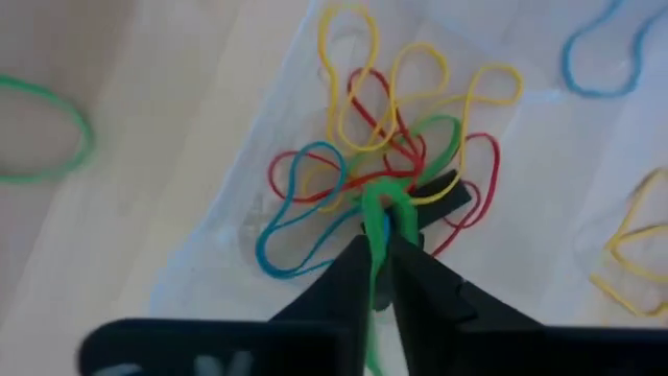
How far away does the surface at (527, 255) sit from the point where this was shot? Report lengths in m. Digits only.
0.210
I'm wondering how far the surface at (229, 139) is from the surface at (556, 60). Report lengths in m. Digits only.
0.199
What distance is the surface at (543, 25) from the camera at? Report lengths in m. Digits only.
0.200
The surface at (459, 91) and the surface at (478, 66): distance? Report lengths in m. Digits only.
0.019
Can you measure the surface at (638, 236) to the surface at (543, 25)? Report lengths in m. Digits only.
0.150
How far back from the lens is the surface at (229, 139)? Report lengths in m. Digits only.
0.181
